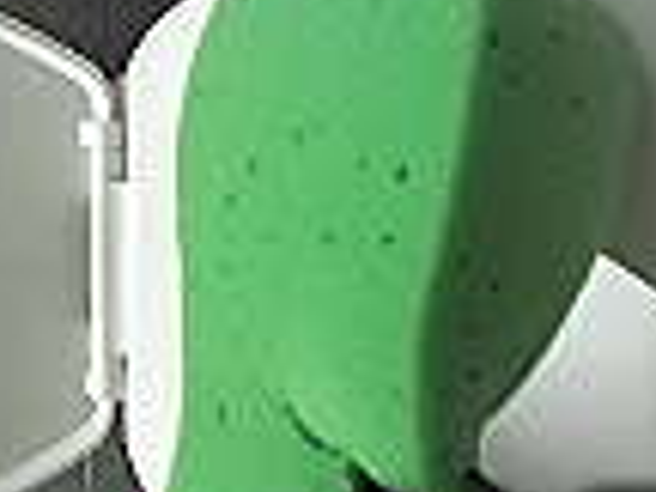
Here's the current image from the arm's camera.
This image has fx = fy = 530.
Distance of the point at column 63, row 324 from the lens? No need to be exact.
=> 38 cm
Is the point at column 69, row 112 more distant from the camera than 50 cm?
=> no
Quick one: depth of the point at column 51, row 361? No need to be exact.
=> 38 cm
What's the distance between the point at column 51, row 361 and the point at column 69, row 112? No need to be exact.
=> 18 cm
